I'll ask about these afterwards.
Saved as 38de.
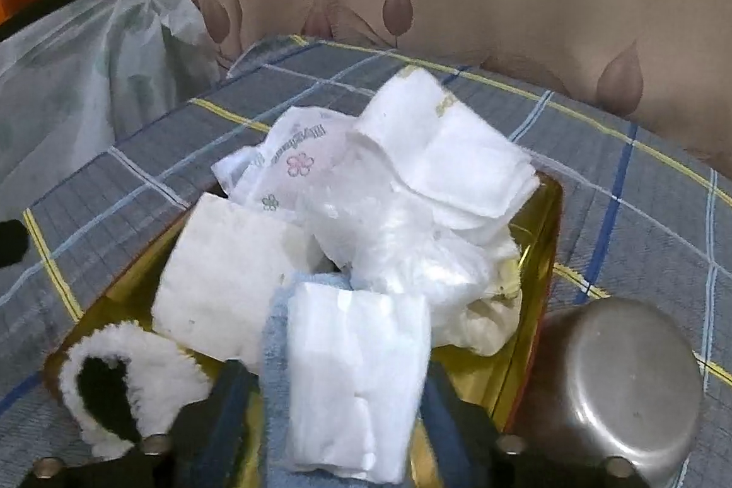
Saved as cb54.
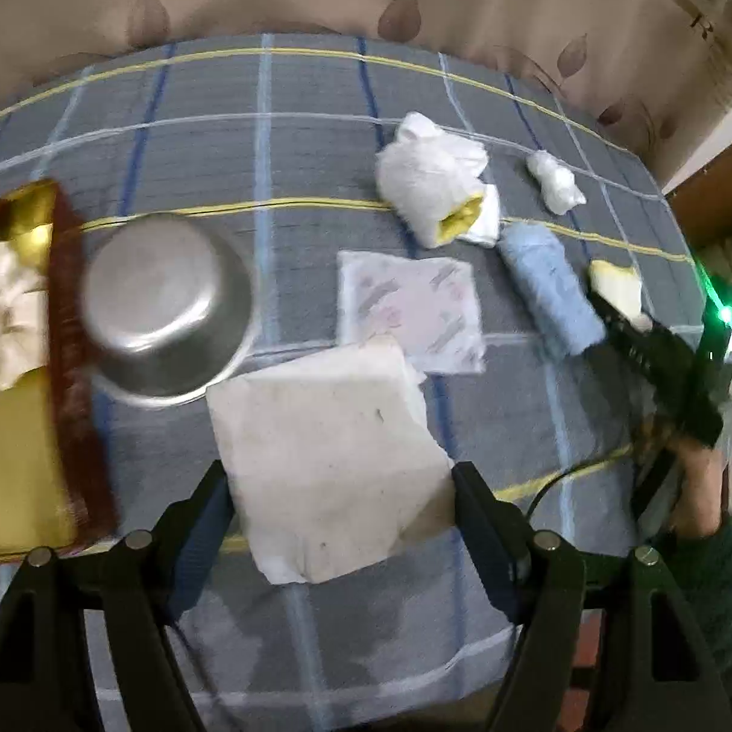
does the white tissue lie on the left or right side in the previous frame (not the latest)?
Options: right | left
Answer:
left
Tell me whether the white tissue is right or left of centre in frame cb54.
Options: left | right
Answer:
right
